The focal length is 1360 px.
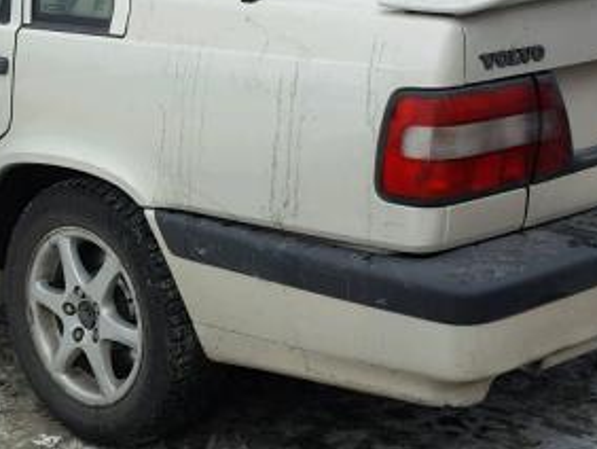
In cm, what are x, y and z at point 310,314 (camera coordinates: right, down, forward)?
(2, 20, 304)

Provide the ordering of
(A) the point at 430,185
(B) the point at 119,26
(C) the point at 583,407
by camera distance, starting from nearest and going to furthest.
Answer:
(A) the point at 430,185 < (B) the point at 119,26 < (C) the point at 583,407

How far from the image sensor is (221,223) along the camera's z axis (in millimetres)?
3168

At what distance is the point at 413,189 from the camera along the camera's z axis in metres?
2.86

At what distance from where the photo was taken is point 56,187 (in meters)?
3.55

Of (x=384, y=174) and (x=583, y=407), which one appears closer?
(x=384, y=174)

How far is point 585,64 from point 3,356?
2.12 metres

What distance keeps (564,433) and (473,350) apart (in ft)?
3.47

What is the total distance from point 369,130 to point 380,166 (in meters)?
0.08

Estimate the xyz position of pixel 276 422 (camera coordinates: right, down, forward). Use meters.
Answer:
(-0.06, 0.56, 3.87)

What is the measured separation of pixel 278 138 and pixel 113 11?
67 cm

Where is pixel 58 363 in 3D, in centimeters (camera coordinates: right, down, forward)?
(-66, 38, 371)

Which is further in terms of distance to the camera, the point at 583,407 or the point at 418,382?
the point at 583,407

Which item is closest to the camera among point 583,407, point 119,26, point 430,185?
point 430,185

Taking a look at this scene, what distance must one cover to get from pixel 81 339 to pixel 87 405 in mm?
177

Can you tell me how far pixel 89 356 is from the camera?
3612 millimetres

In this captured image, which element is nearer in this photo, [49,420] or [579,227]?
[579,227]

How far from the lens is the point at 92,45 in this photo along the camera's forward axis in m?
3.41

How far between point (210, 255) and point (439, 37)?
0.75 meters

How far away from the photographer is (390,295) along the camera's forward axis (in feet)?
9.44

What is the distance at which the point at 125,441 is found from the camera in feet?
11.8

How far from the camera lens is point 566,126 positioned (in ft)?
10.1

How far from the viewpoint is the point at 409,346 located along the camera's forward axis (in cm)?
291
